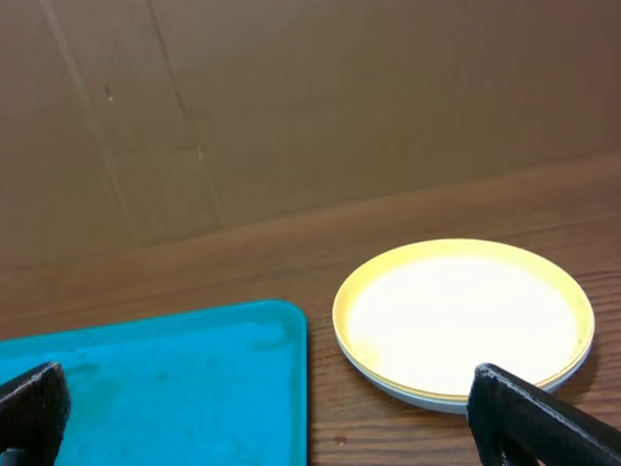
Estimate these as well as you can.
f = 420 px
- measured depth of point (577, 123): 58 centimeters
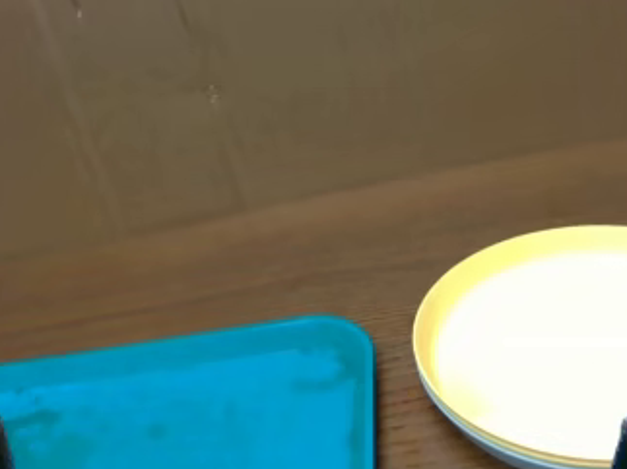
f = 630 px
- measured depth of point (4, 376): 47 centimeters
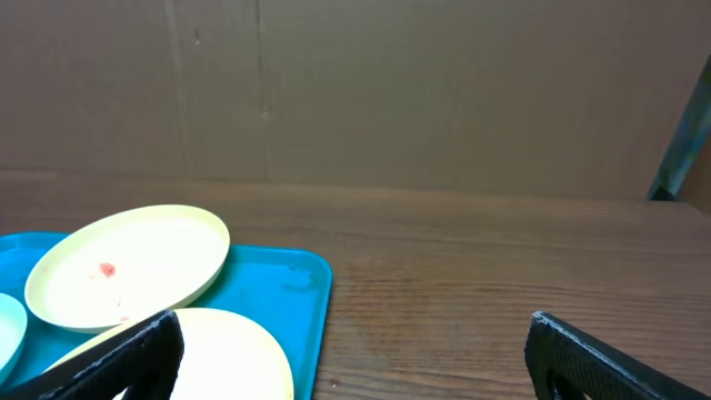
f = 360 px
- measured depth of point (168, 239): 43 centimeters
